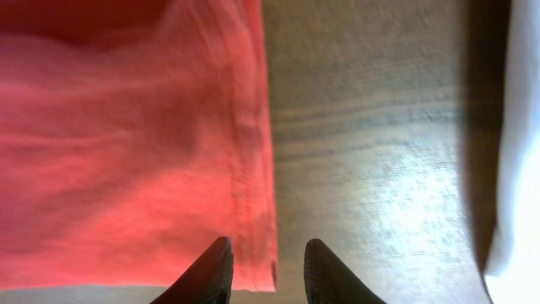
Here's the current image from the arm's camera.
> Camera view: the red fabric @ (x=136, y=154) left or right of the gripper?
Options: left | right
left
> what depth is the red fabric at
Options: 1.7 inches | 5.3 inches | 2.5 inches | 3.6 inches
5.3 inches
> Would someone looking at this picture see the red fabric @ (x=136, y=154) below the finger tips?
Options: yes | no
no
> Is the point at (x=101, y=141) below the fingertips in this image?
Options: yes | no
no
